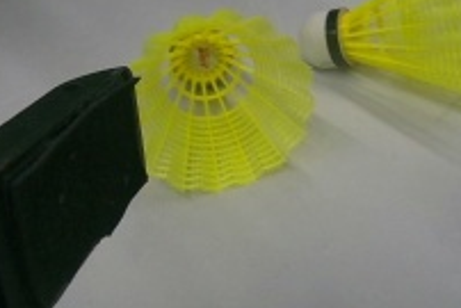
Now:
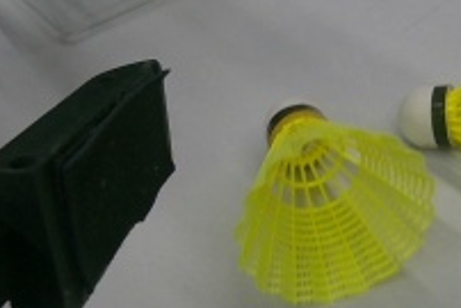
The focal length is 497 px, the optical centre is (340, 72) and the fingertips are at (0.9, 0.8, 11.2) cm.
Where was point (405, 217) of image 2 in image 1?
[290, 114]
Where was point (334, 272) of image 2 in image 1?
[225, 167]
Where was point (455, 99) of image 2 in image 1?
[347, 17]
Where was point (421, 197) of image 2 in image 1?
[302, 91]
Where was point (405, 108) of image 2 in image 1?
[303, 30]
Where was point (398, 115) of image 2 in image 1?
[298, 37]
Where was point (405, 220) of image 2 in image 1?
[291, 116]
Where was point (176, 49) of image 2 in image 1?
out of view
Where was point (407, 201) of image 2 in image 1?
[292, 99]
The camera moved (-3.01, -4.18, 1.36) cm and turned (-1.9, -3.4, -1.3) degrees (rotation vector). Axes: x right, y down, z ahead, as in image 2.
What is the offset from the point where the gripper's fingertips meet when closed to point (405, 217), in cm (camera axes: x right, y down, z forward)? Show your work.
Match in image 1: (290, 114)
Lens distortion: small
With the camera's turn undone = (290, 114) rotated by (1.9, 3.4, 1.3) degrees = (319, 96)
Disparity in y = 96 − 217 = -121 px
Pixels from centre = 96 − 72 = 24 px
Depth = (focal length × move down − pixels from centre × move ahead) / disparity = (497 × (-4.18) − 24 × 1.36) / (-121) = (-2077.46 − 32.64) / (-121) = -2110.1 / (-121) = 17.4 cm
Right of the camera = (x − centre x) × depth / focal length = (405 − 340) × 17.4 / 497 = 2.3 cm
Down from the camera = (y − centre y) × depth / focal length = (217 − 72) × 17.4 / 497 = 5.1 cm
Offset = (right, down, depth) − fingertips = (2.3, 5.1, 17.4) − (0.9, 0.8, 11.2) = (1.4, 4.3, 6.2) cm
If I closed now, would that point be between the fingertips? no
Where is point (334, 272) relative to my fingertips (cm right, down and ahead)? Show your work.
Match in image 1: (225, 167)
Lens distortion: small
With the camera's turn undone = (225, 167) rotated by (1.9, 3.4, 1.3) degrees = (254, 147)
Disparity in y = 147 − 272 = -125 px
Pixels from centre = 147 − 72 = 75 px
Depth = (focal length × move down − pixels from centre × move ahead) / disparity = (497 × (-4.18) − 75 × 1.36) / (-125) = (-2077.46 − 102) / (-125) = -2179.46 / (-125) = 17.4 cm
Right of the camera = (x − centre x) × depth / focal length = (334 − 340) × 17.4 / 497 = -0.2 cm
Down from the camera = (y − centre y) × depth / focal length = (272 − 72) × 17.4 / 497 = 7.0 cm
Offset = (right, down, depth) − fingertips = (-0.2, 7.0, 17.4) − (0.9, 0.8, 11.2) = (-1.1, 6.2, 6.2) cm
If I closed now, would that point be between the fingertips? no
